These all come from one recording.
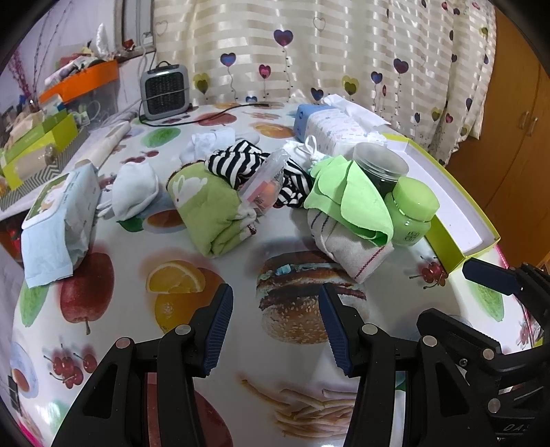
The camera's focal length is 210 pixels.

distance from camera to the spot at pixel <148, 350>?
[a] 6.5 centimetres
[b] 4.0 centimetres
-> [a] 6.5 centimetres
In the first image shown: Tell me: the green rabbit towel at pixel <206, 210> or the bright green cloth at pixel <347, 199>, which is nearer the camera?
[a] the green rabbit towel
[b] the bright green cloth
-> [b] the bright green cloth
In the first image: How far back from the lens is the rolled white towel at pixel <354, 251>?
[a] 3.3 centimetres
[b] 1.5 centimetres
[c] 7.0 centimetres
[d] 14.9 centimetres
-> [d] 14.9 centimetres
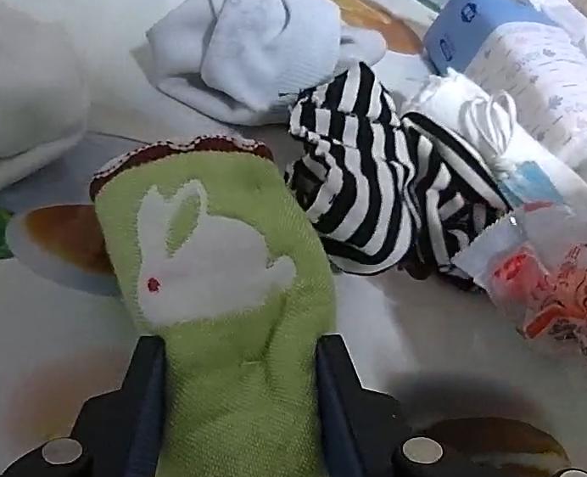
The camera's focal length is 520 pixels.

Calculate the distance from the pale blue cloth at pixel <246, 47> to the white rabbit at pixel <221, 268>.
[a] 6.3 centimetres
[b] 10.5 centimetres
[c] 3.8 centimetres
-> [b] 10.5 centimetres
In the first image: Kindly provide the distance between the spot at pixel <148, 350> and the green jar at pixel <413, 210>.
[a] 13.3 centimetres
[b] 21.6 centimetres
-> [b] 21.6 centimetres
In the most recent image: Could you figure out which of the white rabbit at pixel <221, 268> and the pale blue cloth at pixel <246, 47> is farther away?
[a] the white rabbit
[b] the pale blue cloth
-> [b] the pale blue cloth
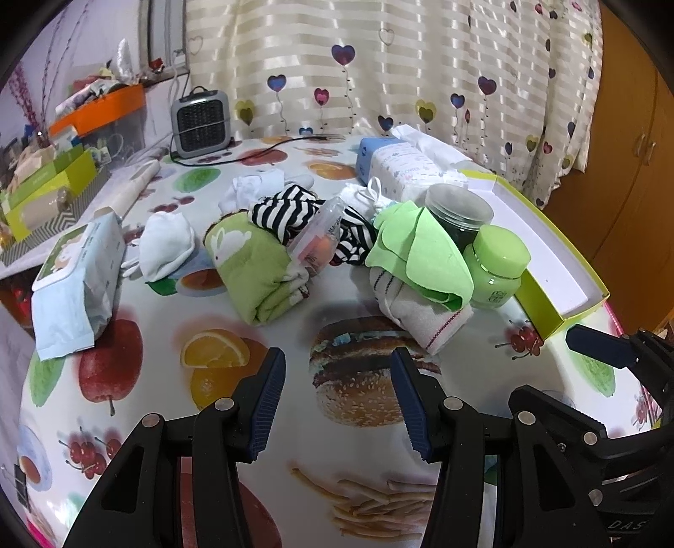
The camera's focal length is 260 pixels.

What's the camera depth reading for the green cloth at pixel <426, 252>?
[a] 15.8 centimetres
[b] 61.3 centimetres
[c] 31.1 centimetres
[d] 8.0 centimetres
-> [a] 15.8 centimetres
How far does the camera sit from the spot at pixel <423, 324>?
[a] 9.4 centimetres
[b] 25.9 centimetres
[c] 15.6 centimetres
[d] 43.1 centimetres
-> [c] 15.6 centimetres
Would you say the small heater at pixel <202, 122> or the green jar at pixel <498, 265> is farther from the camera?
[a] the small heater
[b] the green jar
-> [a] the small heater
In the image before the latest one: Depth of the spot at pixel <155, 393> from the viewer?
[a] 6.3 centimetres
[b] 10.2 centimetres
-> [b] 10.2 centimetres
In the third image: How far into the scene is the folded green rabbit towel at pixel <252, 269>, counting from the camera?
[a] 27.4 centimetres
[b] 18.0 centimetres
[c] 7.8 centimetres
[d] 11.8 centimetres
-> [b] 18.0 centimetres
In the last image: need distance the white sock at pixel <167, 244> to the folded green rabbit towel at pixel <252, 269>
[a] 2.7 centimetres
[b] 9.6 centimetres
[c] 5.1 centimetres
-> [b] 9.6 centimetres
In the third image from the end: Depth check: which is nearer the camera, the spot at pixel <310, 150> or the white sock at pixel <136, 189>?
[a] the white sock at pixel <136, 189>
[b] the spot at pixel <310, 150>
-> [a] the white sock at pixel <136, 189>
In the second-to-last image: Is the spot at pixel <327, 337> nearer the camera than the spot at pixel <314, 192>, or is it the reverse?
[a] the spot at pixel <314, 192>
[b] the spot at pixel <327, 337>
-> [b] the spot at pixel <327, 337>
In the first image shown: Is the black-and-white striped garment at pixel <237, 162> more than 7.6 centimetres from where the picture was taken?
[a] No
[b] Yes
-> [b] Yes
